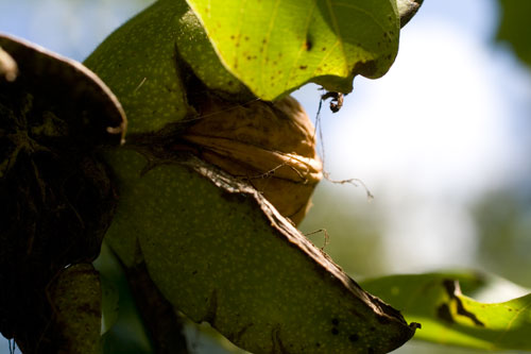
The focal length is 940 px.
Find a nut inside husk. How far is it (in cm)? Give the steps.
Location: (262, 149)
Opposite edges: (200, 106), (315, 184)
Size in pixels = √((315 - 200)² + (184 - 106)²) = 139 px
Actual size ≈ 2.7 cm
Depth = focal length · actual size / size in pixels = 940 · 2.7 / 139 = 18.3 cm
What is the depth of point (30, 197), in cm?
16.8
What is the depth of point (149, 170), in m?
0.171
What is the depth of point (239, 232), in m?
0.166
